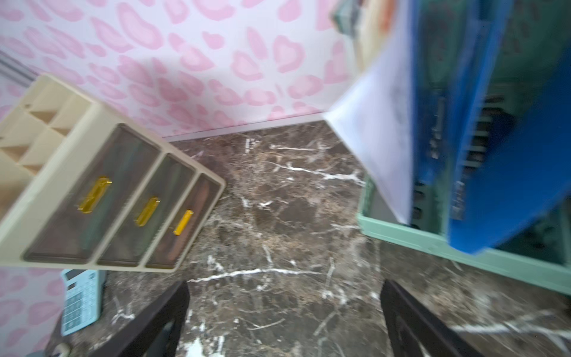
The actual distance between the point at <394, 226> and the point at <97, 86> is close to 70.1 centimetres.
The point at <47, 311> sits 53.7 centimetres from the camera.
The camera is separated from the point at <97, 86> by 49.7 centimetres.
